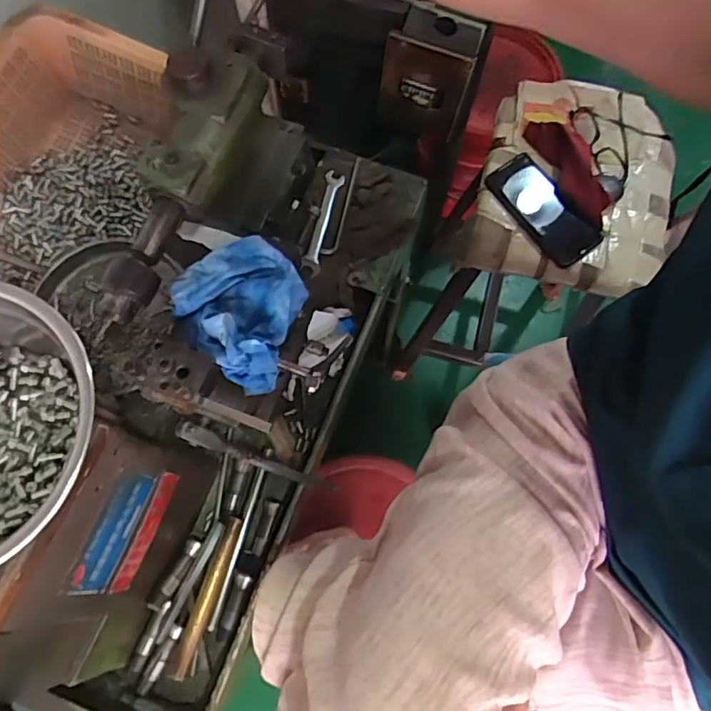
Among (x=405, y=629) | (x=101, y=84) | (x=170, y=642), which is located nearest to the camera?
(x=405, y=629)

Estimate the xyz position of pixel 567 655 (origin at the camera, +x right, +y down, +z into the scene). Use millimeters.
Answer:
(165, 233, 425)

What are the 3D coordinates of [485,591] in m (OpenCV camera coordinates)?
(0.092, 0.168, 0.389)

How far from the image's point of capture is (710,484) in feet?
0.890

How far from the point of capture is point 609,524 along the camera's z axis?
439 millimetres

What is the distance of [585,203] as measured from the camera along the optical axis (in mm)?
731

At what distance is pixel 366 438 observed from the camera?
1.385m

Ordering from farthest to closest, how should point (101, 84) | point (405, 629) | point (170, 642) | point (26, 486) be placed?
point (101, 84) > point (170, 642) > point (405, 629) > point (26, 486)

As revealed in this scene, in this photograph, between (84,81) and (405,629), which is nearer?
(405,629)

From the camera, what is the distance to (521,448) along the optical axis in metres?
0.440

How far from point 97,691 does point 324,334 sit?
449 millimetres

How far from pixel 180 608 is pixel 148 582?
46 mm

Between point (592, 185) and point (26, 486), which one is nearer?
point (26, 486)

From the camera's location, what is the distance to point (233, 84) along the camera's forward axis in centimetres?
48.7

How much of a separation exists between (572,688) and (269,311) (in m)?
0.378

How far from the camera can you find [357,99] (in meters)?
1.009

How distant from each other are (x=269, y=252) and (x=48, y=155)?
0.435m

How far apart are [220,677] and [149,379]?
0.341 meters

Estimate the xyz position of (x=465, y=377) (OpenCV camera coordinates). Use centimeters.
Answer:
(27.7, 5.7, 137.9)

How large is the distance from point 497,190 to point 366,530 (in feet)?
1.912

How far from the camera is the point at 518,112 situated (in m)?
0.767

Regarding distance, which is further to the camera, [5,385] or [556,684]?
[556,684]

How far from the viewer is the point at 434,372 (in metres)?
1.380
